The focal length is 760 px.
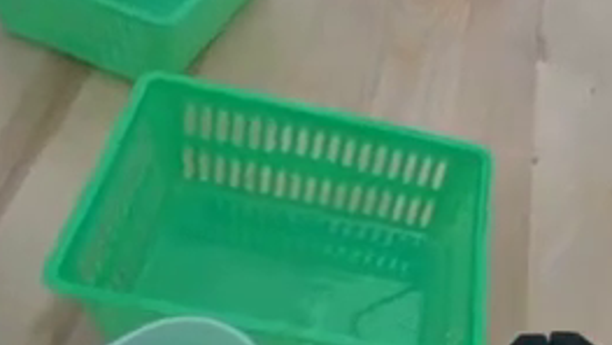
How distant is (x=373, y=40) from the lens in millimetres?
461

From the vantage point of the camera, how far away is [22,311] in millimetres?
320

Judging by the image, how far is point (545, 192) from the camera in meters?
0.39

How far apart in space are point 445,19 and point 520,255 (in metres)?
0.18

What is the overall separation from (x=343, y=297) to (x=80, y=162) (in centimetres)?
13.6

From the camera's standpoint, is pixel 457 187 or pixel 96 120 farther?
pixel 96 120

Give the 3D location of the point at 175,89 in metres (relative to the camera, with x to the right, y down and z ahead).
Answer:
(-0.051, -0.033, 0.335)

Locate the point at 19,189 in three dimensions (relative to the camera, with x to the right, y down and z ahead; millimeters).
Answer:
(-120, 9, 359)

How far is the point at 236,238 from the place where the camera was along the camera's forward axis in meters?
0.35

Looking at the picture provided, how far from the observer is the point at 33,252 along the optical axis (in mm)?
338

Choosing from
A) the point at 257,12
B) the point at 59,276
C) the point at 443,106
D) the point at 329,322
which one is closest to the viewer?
the point at 59,276

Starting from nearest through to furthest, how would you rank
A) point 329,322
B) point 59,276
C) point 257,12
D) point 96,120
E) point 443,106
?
point 59,276 → point 329,322 → point 96,120 → point 443,106 → point 257,12

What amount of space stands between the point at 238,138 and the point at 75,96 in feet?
0.33

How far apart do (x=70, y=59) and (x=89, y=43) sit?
26mm

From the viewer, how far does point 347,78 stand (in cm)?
43.6

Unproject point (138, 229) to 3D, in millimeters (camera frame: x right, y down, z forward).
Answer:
(-66, 24, 331)

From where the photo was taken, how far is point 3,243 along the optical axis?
13.39 inches

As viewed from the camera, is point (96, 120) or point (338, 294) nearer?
point (338, 294)

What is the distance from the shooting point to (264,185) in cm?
35.7

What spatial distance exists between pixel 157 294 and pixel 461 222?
5.13 inches

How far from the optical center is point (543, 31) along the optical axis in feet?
1.61

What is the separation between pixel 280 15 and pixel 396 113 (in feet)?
0.32

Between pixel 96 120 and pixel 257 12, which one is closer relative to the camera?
pixel 96 120
